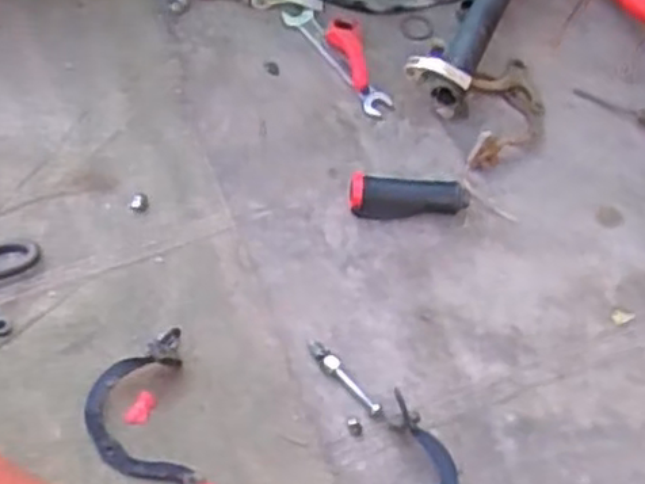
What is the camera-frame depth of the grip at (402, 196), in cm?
83.6
